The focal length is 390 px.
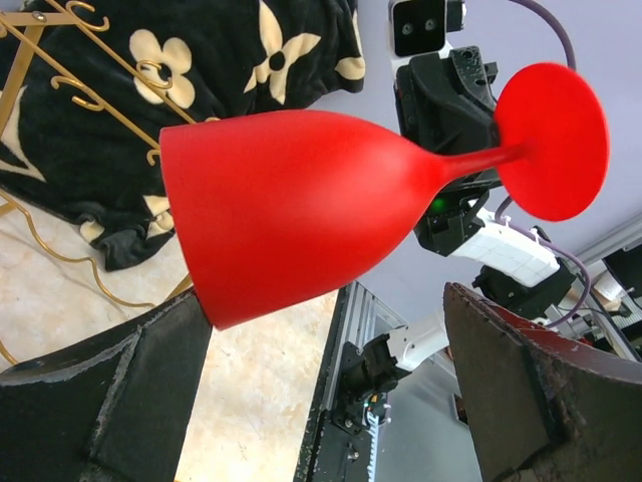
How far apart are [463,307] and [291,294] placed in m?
0.057

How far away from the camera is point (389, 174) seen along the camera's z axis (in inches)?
5.49

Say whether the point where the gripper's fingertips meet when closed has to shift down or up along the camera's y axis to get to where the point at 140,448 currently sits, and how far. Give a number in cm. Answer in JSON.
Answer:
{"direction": "down", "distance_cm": 3.0}

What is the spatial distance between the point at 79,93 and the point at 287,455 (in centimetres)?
60.2

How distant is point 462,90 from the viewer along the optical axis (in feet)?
0.871

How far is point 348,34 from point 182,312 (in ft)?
2.219

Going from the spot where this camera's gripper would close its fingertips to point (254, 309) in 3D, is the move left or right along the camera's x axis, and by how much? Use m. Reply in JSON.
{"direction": "left", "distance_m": 0.026}

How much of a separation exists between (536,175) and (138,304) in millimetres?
562

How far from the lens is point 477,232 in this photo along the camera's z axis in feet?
1.432

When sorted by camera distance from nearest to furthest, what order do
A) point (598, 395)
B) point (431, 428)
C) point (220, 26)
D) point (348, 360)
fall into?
point (598, 395)
point (220, 26)
point (348, 360)
point (431, 428)

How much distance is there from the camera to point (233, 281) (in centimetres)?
12.4

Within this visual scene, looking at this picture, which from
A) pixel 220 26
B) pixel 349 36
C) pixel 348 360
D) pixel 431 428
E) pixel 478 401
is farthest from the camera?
pixel 431 428

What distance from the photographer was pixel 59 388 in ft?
0.213

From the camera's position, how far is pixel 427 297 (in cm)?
103.4

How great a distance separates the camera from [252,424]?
0.601m

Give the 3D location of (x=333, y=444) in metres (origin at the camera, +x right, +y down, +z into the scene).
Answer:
(0.013, 0.351, 0.675)

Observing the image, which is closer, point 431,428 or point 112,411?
point 112,411

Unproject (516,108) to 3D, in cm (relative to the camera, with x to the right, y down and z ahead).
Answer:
(9.6, -6.7, 19.7)

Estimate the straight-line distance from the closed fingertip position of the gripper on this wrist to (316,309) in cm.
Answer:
73.3

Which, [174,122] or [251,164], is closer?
[251,164]

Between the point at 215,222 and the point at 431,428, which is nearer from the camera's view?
the point at 215,222

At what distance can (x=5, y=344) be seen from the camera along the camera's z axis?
0.450 meters

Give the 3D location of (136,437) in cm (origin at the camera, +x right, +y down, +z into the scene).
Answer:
(-4.4, 4.6, 9.1)

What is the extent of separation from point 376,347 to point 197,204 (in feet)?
2.121

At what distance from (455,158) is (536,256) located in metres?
0.395

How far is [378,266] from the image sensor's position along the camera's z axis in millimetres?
1010

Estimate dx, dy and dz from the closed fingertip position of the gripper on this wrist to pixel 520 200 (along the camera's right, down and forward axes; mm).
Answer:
(99, -40, 52)
